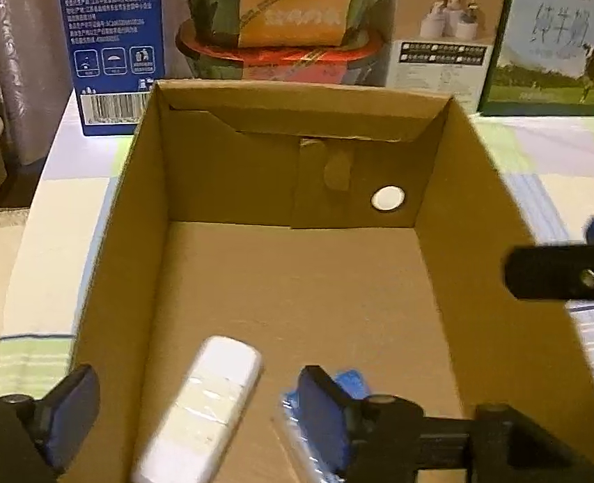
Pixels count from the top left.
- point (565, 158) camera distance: 21.7 in
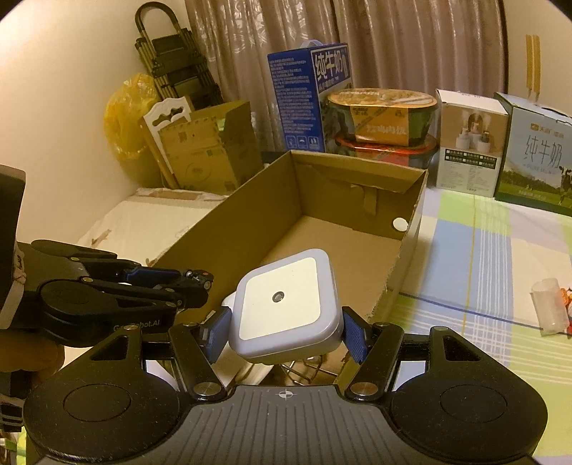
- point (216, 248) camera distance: 12.9 in
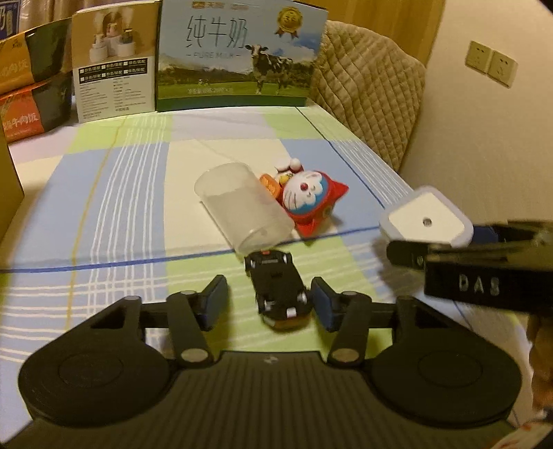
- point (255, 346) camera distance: 5.5 in
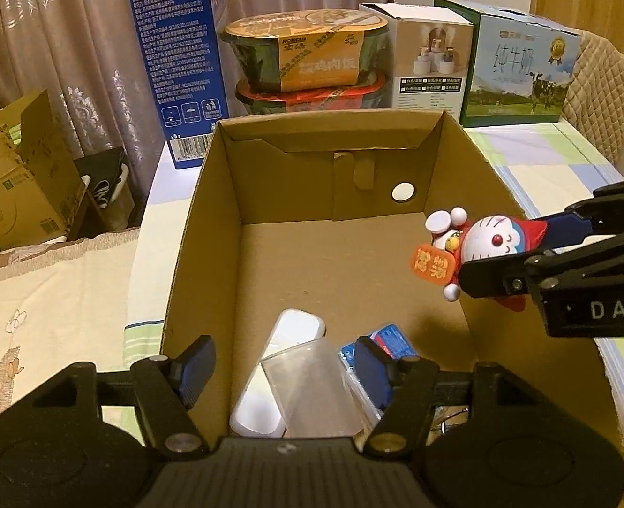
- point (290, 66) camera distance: 14.6 in
